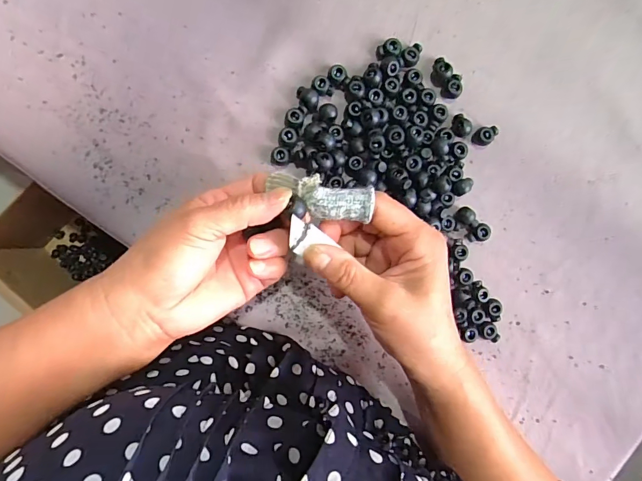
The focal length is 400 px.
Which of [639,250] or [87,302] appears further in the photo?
[639,250]

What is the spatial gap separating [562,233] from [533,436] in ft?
0.601

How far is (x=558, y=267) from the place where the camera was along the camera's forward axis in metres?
0.349

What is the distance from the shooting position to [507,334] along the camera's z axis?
0.350m

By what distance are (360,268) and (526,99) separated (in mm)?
245

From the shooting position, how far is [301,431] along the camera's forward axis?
8.81 inches

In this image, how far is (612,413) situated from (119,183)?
479 mm

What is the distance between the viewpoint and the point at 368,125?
324mm

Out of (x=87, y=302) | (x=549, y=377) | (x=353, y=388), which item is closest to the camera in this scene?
(x=87, y=302)

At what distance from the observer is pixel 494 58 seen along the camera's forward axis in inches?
13.93

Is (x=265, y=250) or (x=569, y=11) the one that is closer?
(x=265, y=250)

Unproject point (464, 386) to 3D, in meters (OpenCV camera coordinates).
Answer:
(0.093, 0.094, 0.256)

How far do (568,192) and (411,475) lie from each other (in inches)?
10.93

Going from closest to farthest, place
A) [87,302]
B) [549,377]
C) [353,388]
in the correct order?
[87,302]
[353,388]
[549,377]

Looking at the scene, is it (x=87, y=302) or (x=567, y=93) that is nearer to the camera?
(x=87, y=302)

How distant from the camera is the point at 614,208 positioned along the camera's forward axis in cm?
35.2

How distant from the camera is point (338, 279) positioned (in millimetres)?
240

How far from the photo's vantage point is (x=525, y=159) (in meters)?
0.351

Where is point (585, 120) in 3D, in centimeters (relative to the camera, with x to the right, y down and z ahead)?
(23.8, -10.8, 35.5)

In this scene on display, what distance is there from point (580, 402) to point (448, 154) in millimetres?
254

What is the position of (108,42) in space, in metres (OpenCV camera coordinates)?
(-0.174, -0.162, 0.330)

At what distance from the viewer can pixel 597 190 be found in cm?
35.5

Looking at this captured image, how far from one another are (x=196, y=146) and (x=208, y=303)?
0.145m
